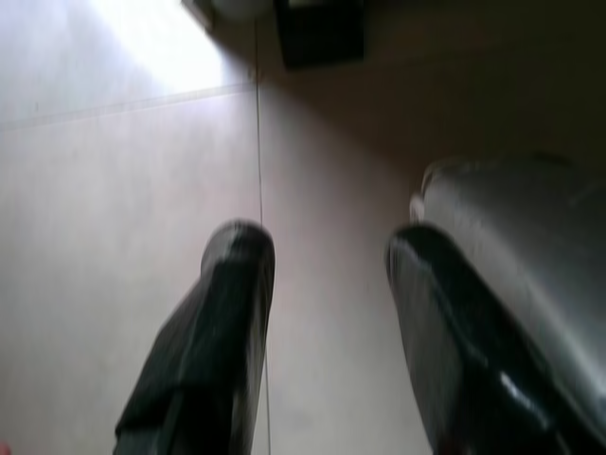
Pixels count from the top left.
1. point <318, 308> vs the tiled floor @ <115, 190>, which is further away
tiled floor @ <115, 190>
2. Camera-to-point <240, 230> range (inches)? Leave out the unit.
3.6
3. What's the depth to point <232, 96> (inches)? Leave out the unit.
22.7
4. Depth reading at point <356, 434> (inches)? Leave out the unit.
19.3
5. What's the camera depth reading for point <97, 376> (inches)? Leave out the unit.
23.5
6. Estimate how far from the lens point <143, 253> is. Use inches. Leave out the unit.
23.3
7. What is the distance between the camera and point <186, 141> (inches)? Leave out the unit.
23.2
